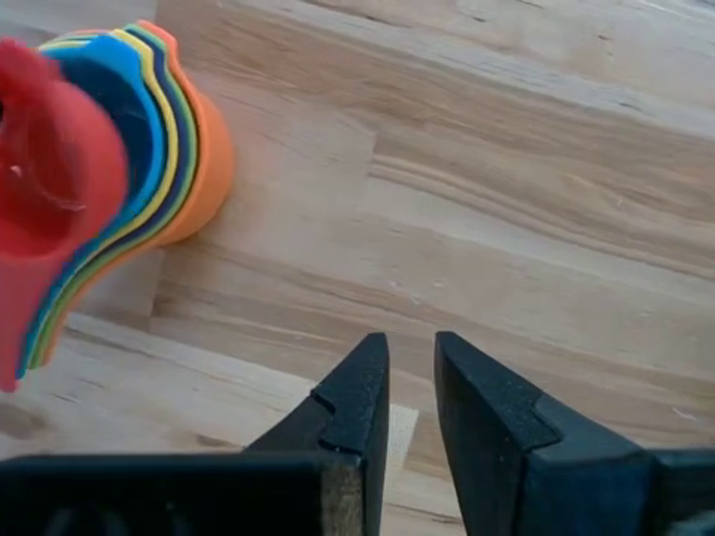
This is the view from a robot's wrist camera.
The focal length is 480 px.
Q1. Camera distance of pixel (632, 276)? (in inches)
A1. 9.2 inches

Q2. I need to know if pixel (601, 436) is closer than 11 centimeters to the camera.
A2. Yes

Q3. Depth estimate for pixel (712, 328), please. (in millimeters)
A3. 233 millimeters

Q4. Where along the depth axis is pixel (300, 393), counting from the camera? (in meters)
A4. 0.249 meters

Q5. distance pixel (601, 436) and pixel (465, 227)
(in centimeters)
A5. 18.1 centimeters

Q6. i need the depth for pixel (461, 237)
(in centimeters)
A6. 23.7 centimeters

